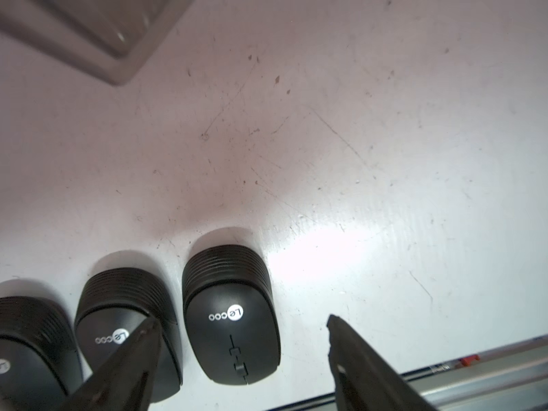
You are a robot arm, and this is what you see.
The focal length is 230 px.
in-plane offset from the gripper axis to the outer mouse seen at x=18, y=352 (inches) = left 5.5 / down 2.2
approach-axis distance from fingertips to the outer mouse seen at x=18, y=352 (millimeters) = 26
